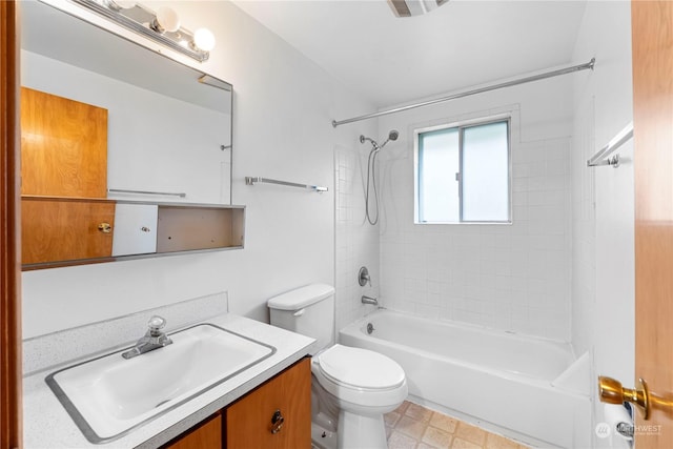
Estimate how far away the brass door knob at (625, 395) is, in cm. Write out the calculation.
Endpoints: (599, 397), (649, 397)
Actual size ≈ 8.8 cm
Size in pixels = 649 - 599 = 50 px
Focal length ≈ 290 px
Distance = focal length × actual size / size in pixels = 290 × 8.8 / 50 = 51.0 cm
